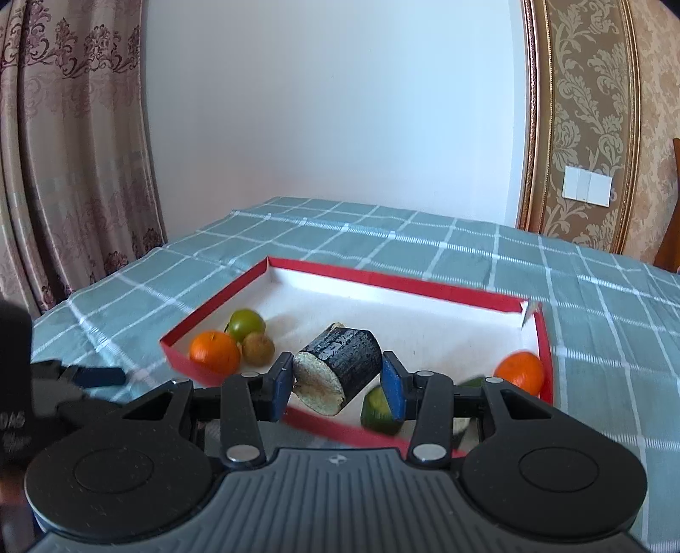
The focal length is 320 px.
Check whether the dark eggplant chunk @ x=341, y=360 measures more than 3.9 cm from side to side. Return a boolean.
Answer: false
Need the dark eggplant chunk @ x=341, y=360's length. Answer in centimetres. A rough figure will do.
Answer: around 4 cm
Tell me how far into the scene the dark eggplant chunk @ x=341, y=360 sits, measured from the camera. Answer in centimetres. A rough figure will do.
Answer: around 12 cm
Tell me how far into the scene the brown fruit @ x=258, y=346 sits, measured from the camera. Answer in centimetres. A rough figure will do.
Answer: around 26 cm
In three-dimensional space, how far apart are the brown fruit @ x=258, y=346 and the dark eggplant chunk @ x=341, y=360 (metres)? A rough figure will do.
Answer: around 0.16 m
